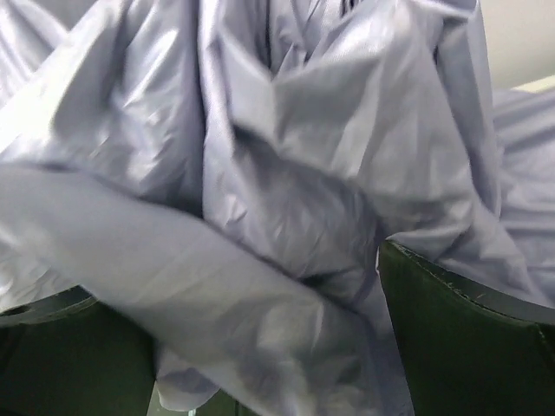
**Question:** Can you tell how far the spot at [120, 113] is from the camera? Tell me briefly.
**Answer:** Maybe 9.7 centimetres.

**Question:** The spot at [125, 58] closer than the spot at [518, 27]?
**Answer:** Yep

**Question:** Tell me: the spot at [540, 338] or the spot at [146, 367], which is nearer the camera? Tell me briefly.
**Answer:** The spot at [540, 338], it seems.

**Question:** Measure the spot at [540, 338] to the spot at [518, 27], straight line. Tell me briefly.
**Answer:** They're about 80.8 centimetres apart.

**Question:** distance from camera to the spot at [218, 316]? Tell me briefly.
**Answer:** 10.2 centimetres from the camera.

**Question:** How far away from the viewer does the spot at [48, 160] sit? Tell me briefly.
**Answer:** I'd say 9.0 centimetres.

